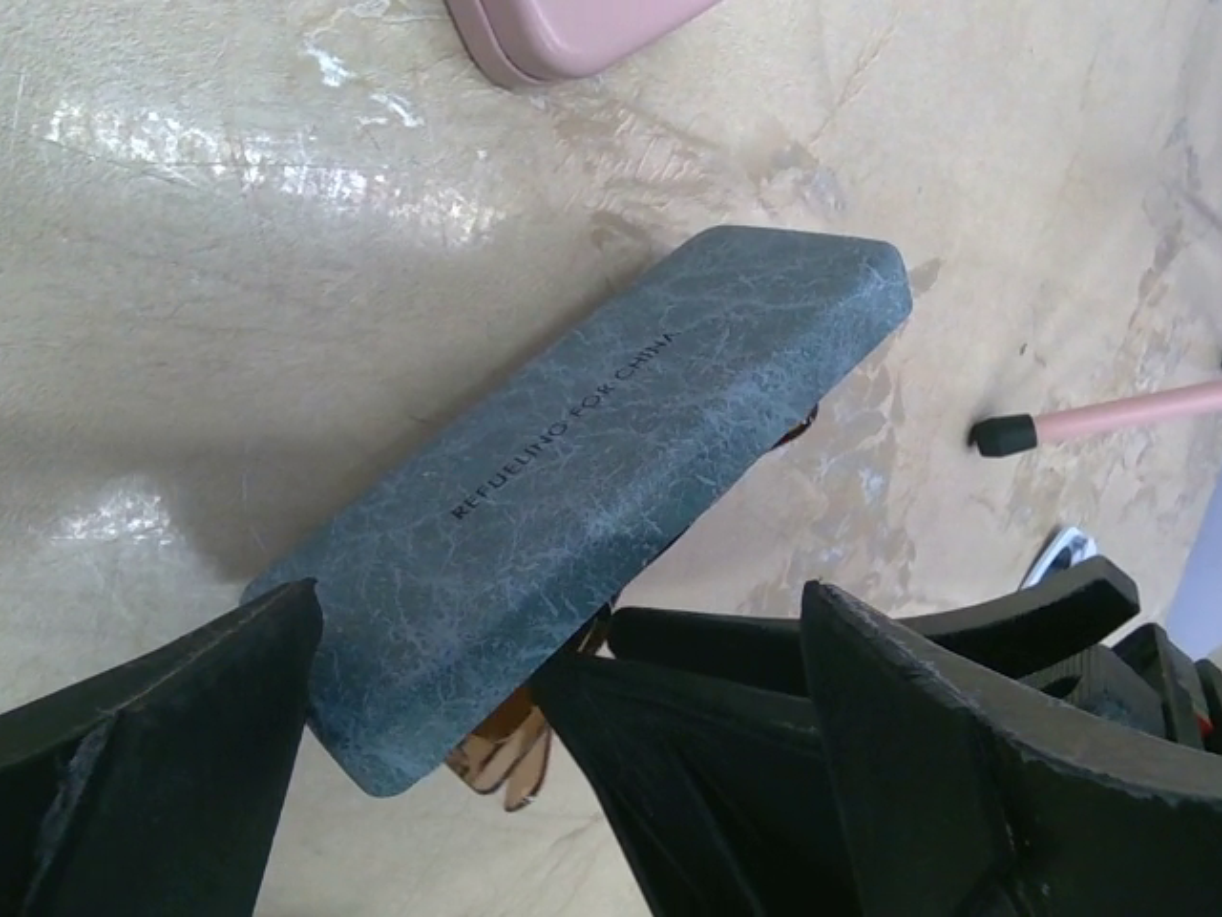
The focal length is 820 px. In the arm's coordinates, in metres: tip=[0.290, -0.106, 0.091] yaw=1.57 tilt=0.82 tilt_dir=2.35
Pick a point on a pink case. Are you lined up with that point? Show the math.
Pink case: pixel (541, 42)
Where the gripper would land if it went straight down: (373, 481)
Offset right in the image ≈ 0.034 m
Offset up in the image ≈ 0.102 m
Image right, in the arm's axes = (cos(yaw), sin(yaw)) = (cos(1.57), sin(1.57)) = (0.001, 1.000)
Image up, in the arm's axes = (-sin(yaw), cos(yaw)) = (-1.000, 0.001)
Move = offset right · image right + offset up · image up = 0.034 · (0.001, 1.000) + 0.102 · (-1.000, 0.001) = (-0.102, 0.034) m
Goal = tip + move = (0.290, -0.106) + (-0.102, 0.034) = (0.188, -0.072) m
Distance to move = √((-0.102)² + 0.034²) = 0.108 m
Lined up (within 0.02 m)? 0.108 ≥ 0.02, so no
